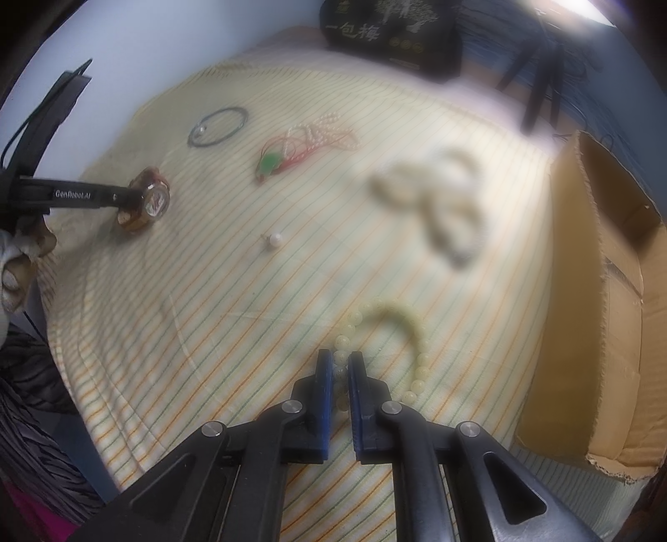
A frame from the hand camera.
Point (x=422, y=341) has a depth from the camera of 5.2 inches.
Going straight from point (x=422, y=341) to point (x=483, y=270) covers 2.5 inches.
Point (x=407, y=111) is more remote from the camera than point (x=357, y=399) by 4.7 inches.
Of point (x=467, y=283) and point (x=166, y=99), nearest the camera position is point (x=467, y=283).
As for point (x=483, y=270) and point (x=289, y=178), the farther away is point (x=289, y=178).
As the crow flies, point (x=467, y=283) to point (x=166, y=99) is 20.1 inches.
